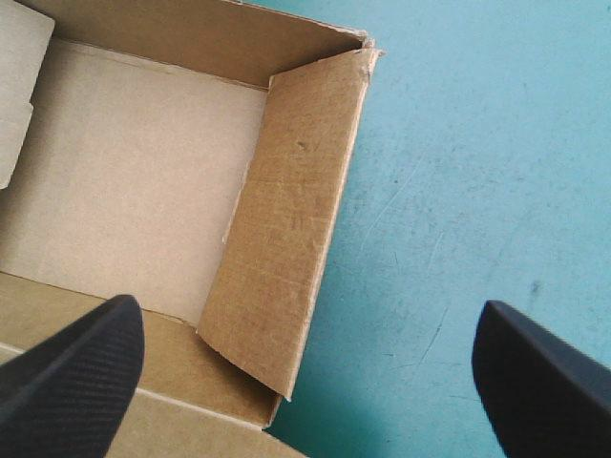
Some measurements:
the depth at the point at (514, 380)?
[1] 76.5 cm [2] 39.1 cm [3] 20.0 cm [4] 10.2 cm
4
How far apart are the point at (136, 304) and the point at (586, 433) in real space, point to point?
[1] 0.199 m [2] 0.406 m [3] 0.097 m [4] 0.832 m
3
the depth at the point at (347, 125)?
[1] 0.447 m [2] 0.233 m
2
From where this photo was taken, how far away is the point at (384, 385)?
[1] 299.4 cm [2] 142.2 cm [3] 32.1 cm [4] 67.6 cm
3
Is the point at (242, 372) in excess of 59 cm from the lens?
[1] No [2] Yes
1
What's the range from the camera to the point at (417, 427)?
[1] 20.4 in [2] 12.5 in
2
